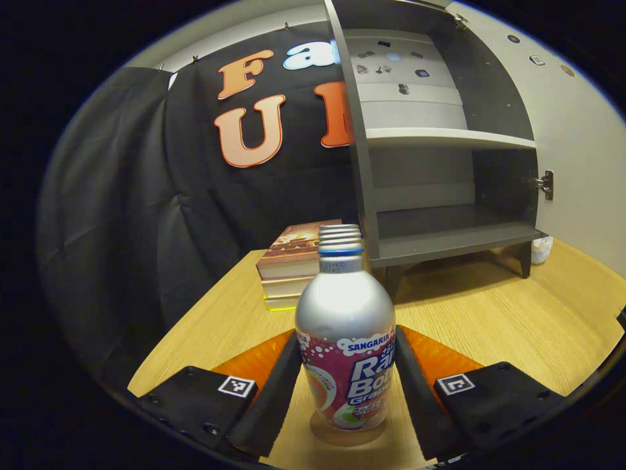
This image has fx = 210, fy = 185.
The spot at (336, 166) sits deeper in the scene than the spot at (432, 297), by 34.9 centimeters.
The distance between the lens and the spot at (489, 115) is 29.8 centimeters.
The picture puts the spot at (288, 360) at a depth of 10.1 centimeters.
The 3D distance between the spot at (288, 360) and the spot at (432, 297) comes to 35.3 centimeters.
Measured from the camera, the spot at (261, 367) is 9.1 centimeters away.
